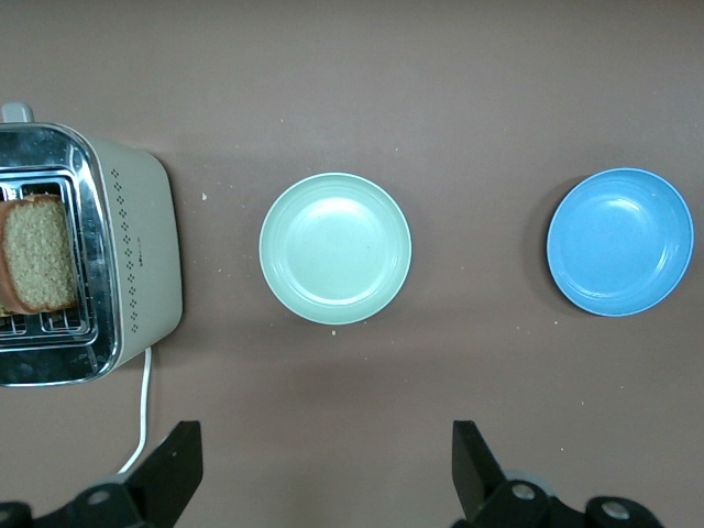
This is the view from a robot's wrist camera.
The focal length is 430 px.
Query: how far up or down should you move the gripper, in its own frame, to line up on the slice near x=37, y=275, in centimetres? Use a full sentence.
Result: The end-effector-frame vertical offset from the gripper line to the slice near x=37, y=275 comes out to 3.7 centimetres up.
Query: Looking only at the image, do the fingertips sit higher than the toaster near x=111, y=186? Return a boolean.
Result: False.
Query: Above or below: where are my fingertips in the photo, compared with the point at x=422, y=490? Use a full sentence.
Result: The fingertips appear above the point at x=422, y=490 in the photo.
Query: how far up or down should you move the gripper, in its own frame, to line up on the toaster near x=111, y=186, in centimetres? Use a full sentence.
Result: The end-effector-frame vertical offset from the gripper line to the toaster near x=111, y=186 comes out to 12.0 centimetres up.
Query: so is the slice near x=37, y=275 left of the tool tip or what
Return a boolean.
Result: true
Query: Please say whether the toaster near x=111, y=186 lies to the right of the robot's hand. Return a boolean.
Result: false
